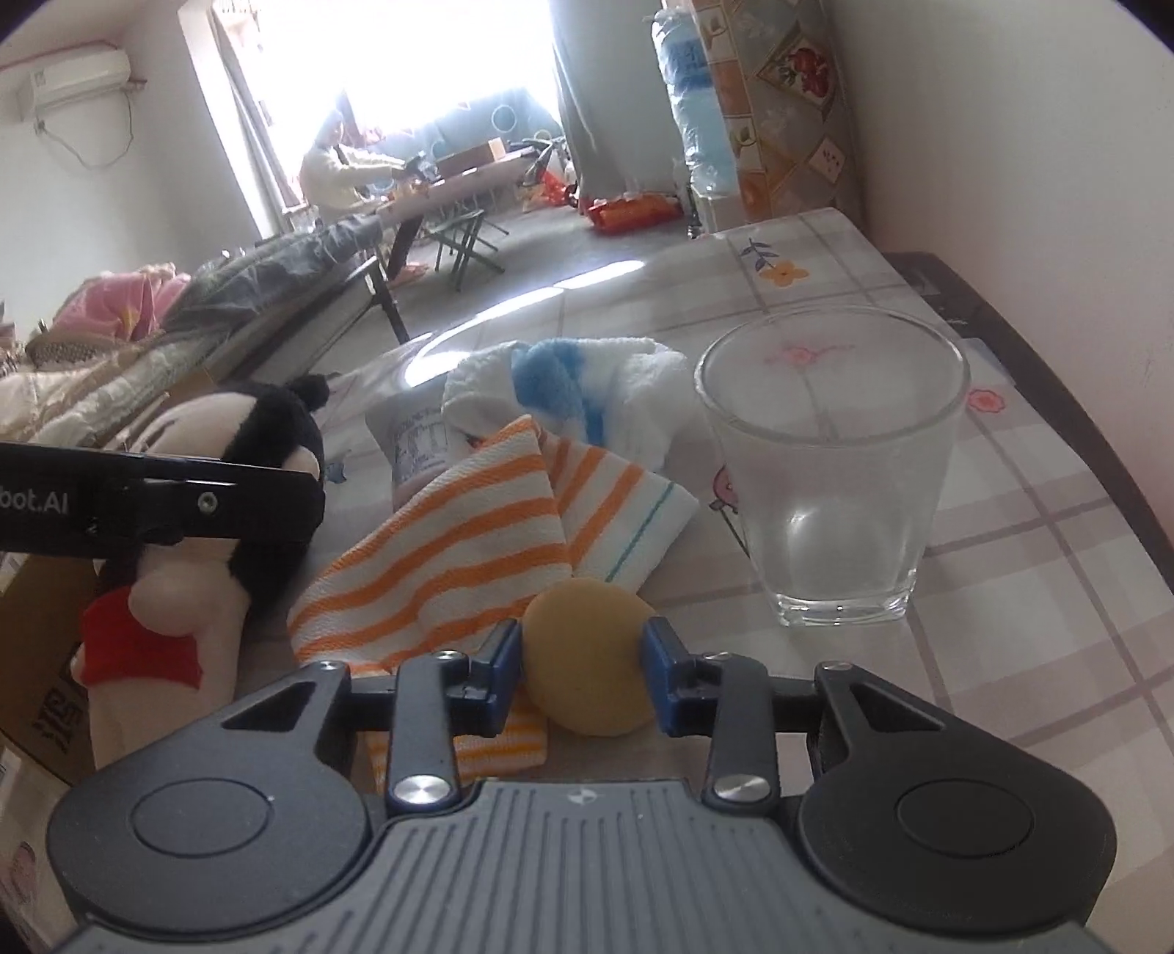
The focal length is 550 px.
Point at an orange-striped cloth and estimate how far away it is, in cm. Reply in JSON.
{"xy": [540, 508], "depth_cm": 18.5}
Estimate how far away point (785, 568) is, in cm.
15.0
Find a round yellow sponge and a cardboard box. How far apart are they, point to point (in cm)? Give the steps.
Round yellow sponge: at (580, 627), depth ≈ 15.6 cm
Cardboard box: at (491, 150), depth ≈ 227.0 cm
Offset in the image plane ≈ 182.4 cm
Depth offset = 227.0 − 15.6 = 211.4 cm
Straight-line distance = √(offset in the image plane² + depth offset²) = √(182.4² + 211.4²) = 279.2 cm
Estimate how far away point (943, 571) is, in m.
0.16
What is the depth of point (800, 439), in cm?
10.9
